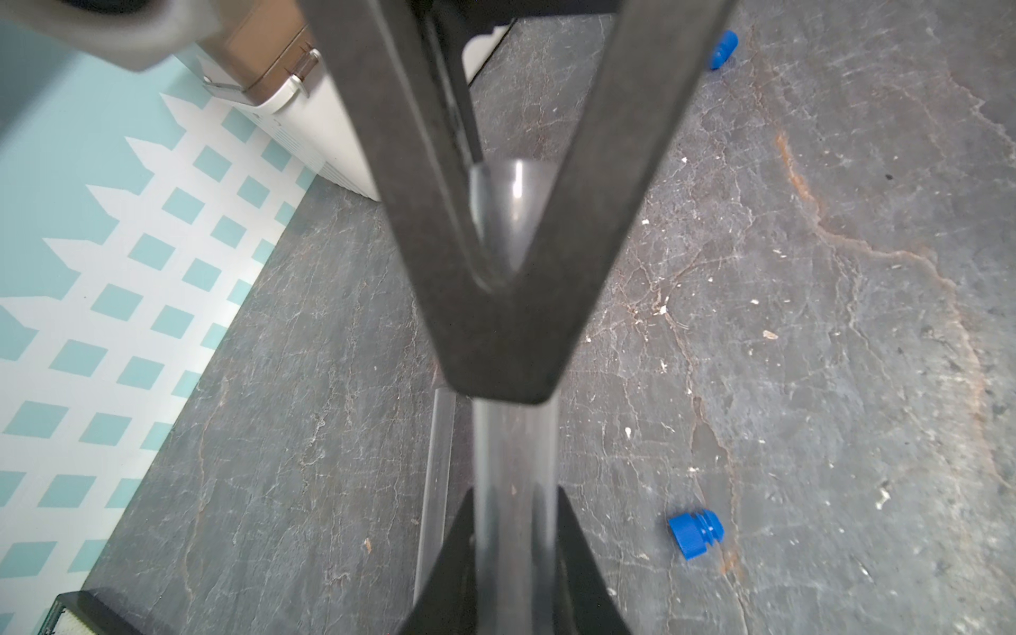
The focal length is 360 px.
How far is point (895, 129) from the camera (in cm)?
20.2
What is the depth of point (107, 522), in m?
0.396
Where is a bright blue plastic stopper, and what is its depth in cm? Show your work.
Position in the image: (696, 530)
Endpoints: (677, 541), (719, 521)
Apparent size = sqrt((719 - 677)^2 + (541 - 521)^2) = 47 px
True size: about 2.0 cm
Depth = focal length * true size / apparent size = 360 * 2.0 / 47 = 15.3 cm
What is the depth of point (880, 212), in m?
0.188
